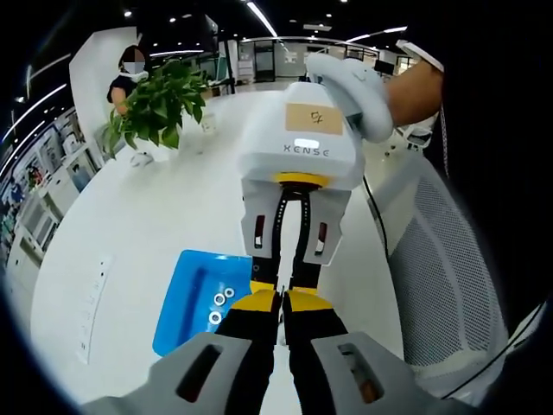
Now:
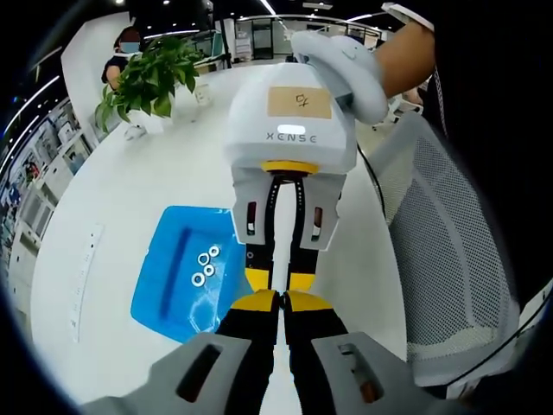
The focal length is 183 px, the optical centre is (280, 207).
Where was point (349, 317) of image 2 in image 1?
hidden
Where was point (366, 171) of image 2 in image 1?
[369, 210]
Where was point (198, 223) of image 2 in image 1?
[213, 265]
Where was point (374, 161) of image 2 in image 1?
[378, 198]
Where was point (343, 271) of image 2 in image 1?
[348, 308]
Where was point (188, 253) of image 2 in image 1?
[204, 293]
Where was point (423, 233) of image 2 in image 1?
[422, 268]
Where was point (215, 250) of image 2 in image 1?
[230, 291]
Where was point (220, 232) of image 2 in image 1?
[235, 274]
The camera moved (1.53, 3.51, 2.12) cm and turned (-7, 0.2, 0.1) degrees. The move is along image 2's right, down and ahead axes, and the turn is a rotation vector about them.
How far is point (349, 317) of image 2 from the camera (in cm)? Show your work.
Match in image 1: hidden, so can't triangulate
Depth by eye ≈ 18.4 cm
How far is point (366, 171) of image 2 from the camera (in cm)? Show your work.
Match in image 1: (369, 210)
Lens distortion: too large to triangulate
Depth by eye ≈ 34.3 cm
